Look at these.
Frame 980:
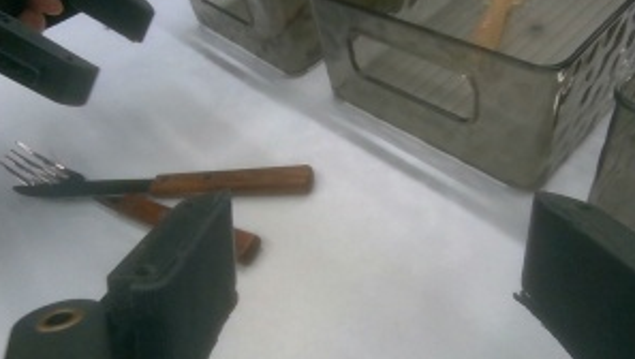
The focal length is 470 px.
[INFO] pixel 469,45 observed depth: 0.194 meters
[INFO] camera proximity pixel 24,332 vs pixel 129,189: Pixel 24,332
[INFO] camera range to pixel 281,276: 0.229 meters
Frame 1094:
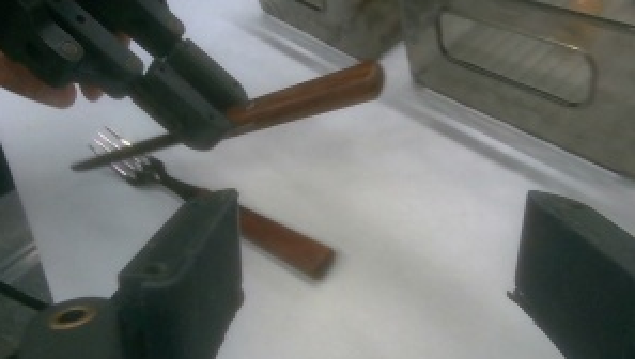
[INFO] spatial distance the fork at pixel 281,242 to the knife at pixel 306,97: 0.080 meters
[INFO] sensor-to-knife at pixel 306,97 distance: 0.183 meters
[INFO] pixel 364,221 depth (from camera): 0.234 meters
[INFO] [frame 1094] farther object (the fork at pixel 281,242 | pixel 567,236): The fork at pixel 281,242
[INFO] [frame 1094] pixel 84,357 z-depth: 0.057 meters
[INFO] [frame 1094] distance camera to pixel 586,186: 0.209 meters
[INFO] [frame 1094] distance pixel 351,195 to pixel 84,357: 0.197 meters
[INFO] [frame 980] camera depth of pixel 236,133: 0.311 meters
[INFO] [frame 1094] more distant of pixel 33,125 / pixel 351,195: Pixel 33,125
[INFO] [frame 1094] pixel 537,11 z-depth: 0.185 meters
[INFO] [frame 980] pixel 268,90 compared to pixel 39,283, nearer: Pixel 39,283
